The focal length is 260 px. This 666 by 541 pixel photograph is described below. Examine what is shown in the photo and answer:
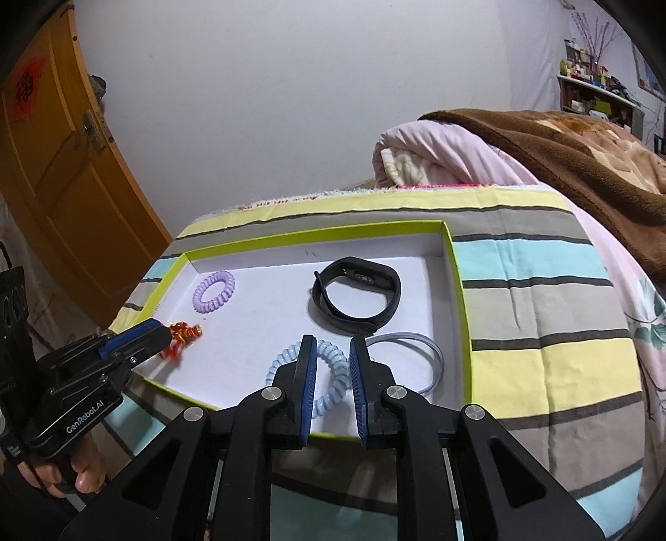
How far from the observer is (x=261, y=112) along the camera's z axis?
938 mm

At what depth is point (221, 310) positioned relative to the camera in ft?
0.74

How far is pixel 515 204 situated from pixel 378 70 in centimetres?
111.8

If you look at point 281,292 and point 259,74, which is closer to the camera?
point 281,292

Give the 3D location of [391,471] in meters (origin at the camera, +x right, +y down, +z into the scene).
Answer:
(0.032, 0.100, 0.104)

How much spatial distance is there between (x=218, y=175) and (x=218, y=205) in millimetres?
169

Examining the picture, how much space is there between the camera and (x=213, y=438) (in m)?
0.06

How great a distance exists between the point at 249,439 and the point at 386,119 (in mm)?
1333

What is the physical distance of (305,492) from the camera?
0.345ft

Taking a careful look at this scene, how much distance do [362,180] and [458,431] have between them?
1.34 metres

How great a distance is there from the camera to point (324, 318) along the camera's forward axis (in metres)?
0.18

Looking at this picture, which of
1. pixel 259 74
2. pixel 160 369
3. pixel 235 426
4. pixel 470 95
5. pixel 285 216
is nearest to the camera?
pixel 235 426

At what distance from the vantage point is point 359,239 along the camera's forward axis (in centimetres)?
20.8

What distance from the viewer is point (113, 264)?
2.976 feet

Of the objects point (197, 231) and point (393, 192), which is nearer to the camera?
point (393, 192)

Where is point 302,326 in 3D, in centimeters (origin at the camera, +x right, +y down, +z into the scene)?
(-2.1, 3.5, 18.7)

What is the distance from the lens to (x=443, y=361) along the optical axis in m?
0.14

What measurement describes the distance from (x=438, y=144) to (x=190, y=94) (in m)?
1.07

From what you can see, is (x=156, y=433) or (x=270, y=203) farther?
(x=270, y=203)

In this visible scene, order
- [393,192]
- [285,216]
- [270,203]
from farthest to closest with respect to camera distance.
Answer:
[270,203] → [285,216] → [393,192]

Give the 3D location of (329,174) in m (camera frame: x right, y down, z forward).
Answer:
(-0.011, -0.529, 1.212)

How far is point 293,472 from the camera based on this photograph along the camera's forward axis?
0.377ft

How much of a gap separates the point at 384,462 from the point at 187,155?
132.6cm
